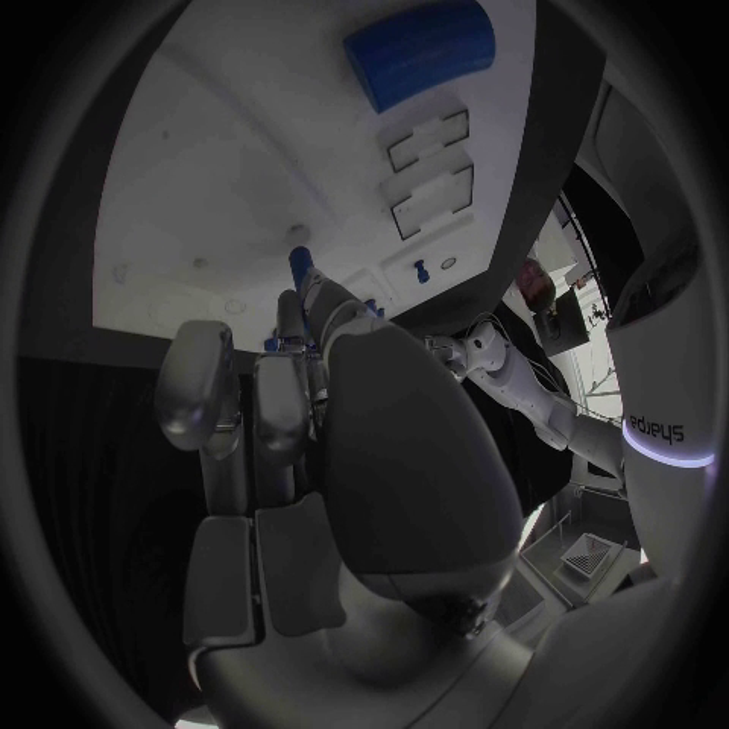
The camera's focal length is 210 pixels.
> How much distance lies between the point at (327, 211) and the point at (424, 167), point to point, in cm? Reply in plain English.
Going straight from the point at (327, 211) to the point at (424, 167) covers 7.0 cm.
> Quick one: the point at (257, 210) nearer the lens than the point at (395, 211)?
yes
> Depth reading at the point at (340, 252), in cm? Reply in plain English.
The camera is separated from the point at (340, 252) by 18.0 cm.
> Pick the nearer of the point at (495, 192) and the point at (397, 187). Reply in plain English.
The point at (495, 192) and the point at (397, 187) differ in depth, and the closer of them is the point at (397, 187).
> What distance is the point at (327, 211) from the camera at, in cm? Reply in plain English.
From where the picture was taken, the point at (327, 211) is about 12.6 cm away.
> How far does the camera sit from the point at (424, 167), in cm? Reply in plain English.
Relative to the camera, the point at (424, 167) sits at a depth of 10.7 cm.
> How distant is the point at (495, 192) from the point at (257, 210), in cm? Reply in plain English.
The direct distance between the point at (257, 210) and the point at (495, 192) works out to 21.5 cm.
